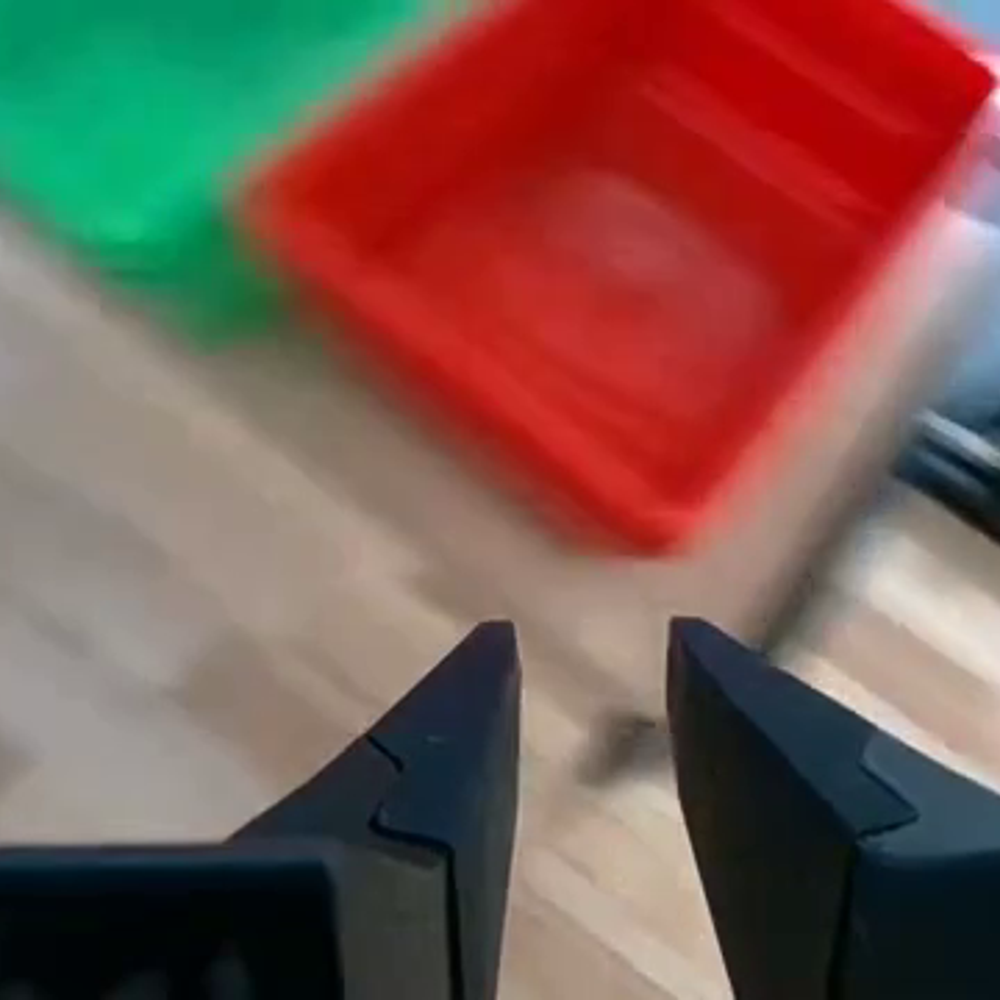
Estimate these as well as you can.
Relative to where the jaws point in the wrist view, the green basket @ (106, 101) is 0.075 m up.
In this image, the green basket sits on the gripper's left.
In camera coordinates, the green basket has a depth of 0.264 m.
